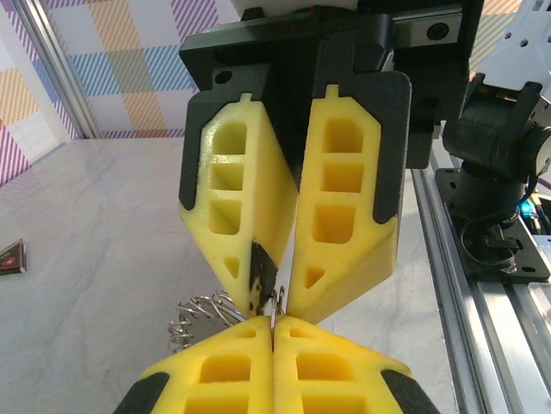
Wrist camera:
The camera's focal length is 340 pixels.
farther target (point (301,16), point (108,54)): point (108,54)
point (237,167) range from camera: 0.101 meters
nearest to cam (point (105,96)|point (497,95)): point (497,95)
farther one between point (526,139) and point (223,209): point (526,139)
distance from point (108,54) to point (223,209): 0.764 meters
